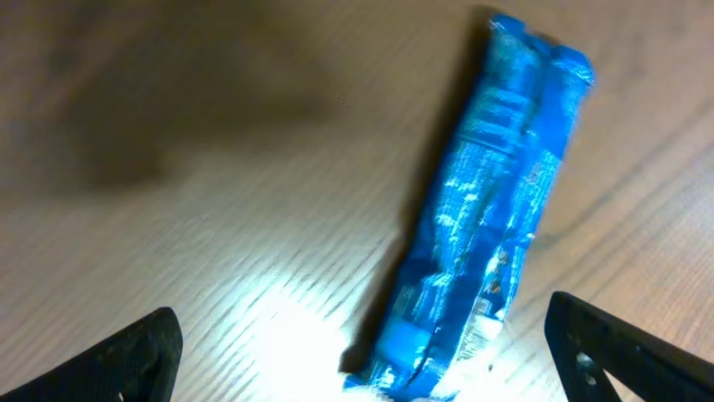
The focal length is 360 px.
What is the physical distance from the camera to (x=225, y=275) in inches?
6.27

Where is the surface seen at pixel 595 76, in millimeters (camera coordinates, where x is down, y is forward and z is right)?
(-67, 195, 131)

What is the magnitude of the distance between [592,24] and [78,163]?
0.250 meters

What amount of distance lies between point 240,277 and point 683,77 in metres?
0.272

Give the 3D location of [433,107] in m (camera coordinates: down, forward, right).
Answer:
(-0.044, 0.173, 0.038)

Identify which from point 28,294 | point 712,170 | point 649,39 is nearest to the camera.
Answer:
point 28,294

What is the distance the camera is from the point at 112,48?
134 millimetres

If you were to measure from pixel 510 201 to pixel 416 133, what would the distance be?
0.174 feet

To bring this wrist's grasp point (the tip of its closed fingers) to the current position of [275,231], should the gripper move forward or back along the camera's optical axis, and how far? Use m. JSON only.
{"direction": "forward", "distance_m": 0.067}

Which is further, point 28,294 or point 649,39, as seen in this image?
point 649,39

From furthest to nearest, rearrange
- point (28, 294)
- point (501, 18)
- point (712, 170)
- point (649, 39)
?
point (712, 170), point (649, 39), point (501, 18), point (28, 294)

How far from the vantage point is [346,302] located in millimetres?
177

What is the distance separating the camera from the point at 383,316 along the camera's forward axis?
0.183 metres

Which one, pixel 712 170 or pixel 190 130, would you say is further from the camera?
pixel 712 170

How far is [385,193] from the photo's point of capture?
0.173m

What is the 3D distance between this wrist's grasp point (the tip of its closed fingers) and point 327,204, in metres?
0.080

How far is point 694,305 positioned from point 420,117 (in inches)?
9.69

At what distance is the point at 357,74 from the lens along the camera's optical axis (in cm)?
16.0

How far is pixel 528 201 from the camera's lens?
0.542 ft

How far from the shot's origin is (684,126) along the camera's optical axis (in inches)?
8.61

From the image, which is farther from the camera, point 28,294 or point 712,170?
point 712,170

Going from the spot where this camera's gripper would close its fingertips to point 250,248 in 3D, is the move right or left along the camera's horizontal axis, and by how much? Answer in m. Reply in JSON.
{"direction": "left", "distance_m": 0.046}

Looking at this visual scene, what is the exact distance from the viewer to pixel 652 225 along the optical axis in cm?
22.5

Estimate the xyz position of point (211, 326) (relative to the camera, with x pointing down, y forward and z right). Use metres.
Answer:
(0.057, 0.161, -0.064)

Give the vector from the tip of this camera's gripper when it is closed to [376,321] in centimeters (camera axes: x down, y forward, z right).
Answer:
(2.7, 8.9, 1.2)

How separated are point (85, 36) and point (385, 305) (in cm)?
16.9
